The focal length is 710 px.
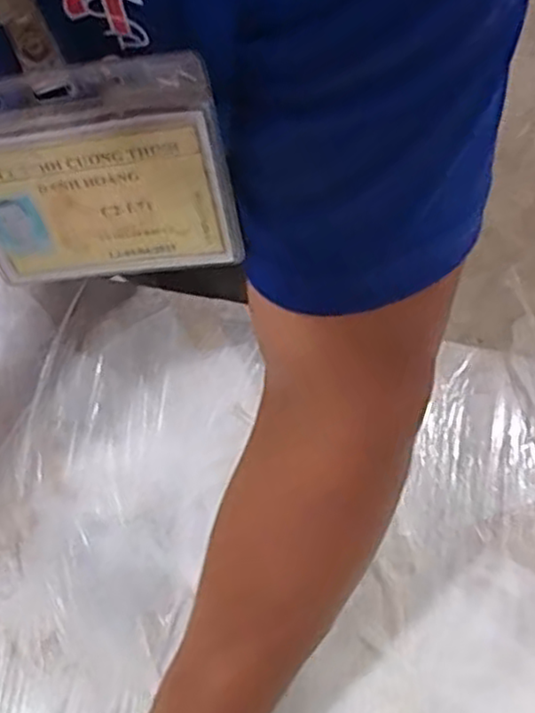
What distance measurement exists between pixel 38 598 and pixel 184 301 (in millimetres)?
258

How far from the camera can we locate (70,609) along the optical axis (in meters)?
0.477

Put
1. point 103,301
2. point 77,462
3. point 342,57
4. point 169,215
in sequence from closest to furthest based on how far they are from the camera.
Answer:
point 342,57, point 169,215, point 77,462, point 103,301

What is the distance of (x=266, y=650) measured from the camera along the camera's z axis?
0.358 metres

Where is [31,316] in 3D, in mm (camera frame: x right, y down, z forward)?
(-200, -34, 591)

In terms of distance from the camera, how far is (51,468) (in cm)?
52.5

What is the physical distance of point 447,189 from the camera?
25.7 cm

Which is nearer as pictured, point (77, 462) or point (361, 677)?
point (361, 677)

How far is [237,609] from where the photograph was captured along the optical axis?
14.50 inches

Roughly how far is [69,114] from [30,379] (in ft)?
1.218

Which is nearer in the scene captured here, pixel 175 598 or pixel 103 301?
pixel 175 598

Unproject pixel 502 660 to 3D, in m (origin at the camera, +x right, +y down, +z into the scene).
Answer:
(0.154, 0.200, 0.468)

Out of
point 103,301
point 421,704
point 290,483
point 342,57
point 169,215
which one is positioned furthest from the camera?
point 103,301

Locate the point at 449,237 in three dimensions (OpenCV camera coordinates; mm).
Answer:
(68, -44, 270)

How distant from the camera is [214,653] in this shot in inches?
14.54

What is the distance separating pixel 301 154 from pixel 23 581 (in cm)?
37.9

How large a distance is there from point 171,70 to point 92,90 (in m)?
0.027

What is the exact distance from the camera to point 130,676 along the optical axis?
1.506 feet

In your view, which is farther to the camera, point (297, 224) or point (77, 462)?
point (77, 462)

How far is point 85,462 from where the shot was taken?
52.8 centimetres

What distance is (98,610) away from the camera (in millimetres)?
477

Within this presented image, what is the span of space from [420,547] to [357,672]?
9.6 cm

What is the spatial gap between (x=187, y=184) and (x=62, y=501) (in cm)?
33.5
